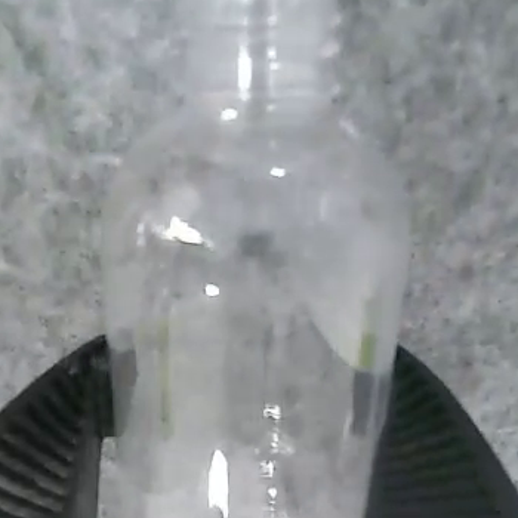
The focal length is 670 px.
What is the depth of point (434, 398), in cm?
11.0
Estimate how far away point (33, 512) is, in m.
0.090
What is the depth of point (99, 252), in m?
0.121
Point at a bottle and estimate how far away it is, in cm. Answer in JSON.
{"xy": [255, 243], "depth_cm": 11.2}
